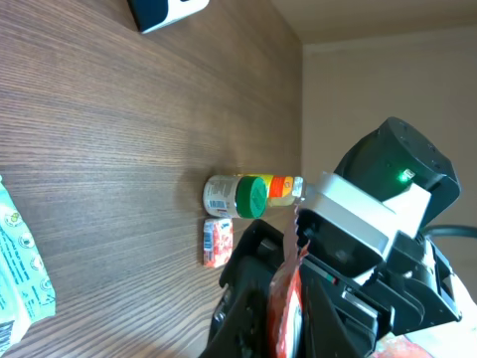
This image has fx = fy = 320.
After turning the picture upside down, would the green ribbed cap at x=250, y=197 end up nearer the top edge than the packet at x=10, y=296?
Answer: No.
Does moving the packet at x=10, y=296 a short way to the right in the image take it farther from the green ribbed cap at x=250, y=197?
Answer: No.
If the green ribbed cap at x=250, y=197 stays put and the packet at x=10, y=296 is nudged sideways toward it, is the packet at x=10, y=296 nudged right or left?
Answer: Right.
